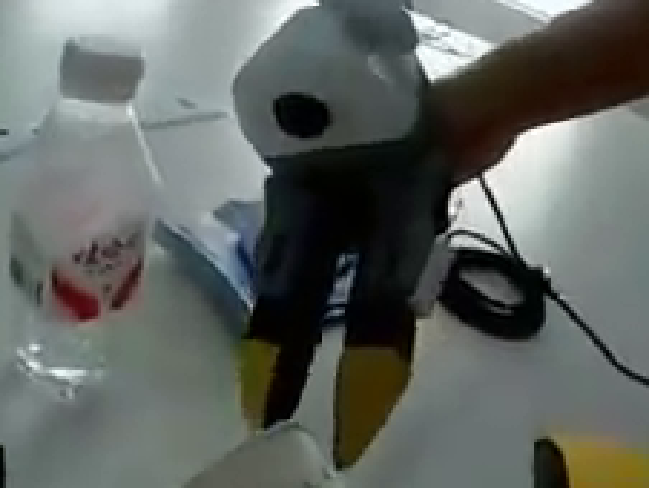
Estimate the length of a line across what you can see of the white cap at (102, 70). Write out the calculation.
True size ≈ 3.1 cm
Opposite edges: (61, 70), (142, 70)
Size in pixels = 142 - 61 = 81 px
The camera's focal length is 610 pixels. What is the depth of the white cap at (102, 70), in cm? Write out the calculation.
Depth = focal length * true size / size in pixels = 610 * 3.1 / 81 = 23.3 cm
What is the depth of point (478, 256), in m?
0.52
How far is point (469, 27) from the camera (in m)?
2.57
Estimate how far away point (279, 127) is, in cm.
25.6
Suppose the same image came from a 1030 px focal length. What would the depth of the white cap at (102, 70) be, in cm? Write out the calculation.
Depth = focal length * true size / size in pixels = 1030 * 3.1 / 81 = 39.4 cm
